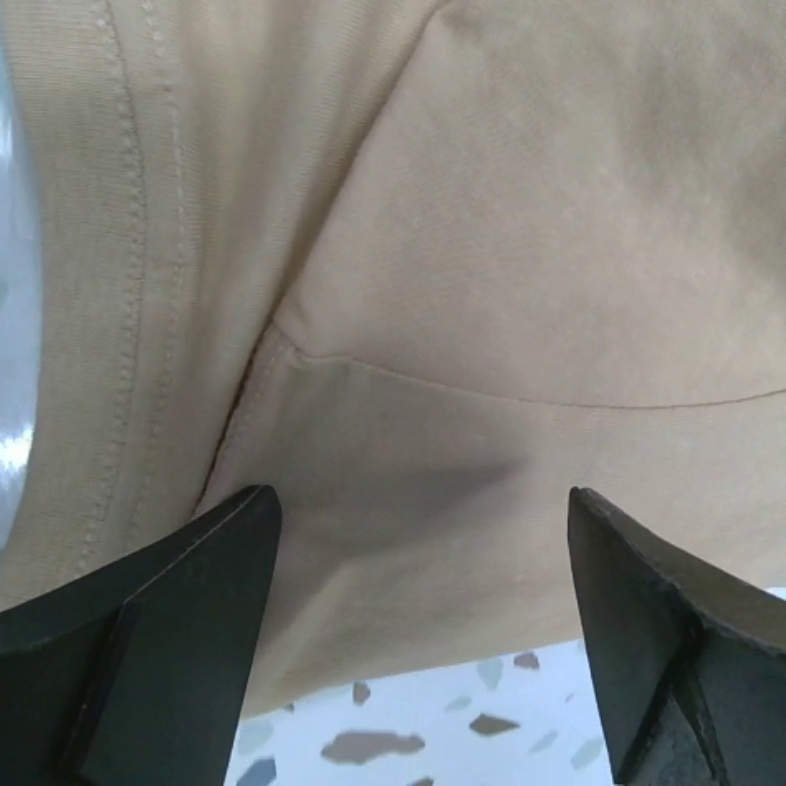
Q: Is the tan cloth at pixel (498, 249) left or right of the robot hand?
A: right
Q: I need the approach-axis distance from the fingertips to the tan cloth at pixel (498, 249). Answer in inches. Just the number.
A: 2
